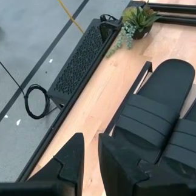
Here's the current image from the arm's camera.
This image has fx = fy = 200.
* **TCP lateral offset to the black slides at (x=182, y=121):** 6 inches right.
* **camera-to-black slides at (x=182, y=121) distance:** 12 inches.
